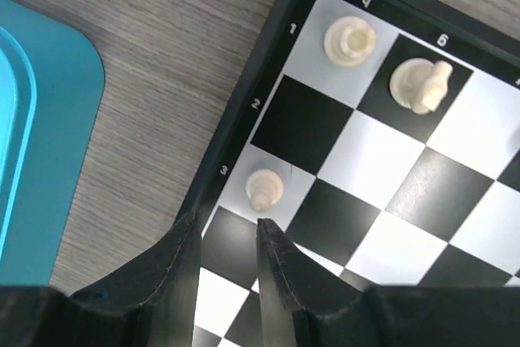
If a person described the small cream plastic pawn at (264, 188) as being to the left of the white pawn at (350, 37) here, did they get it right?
Yes

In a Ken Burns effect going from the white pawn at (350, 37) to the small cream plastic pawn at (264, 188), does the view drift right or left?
Left

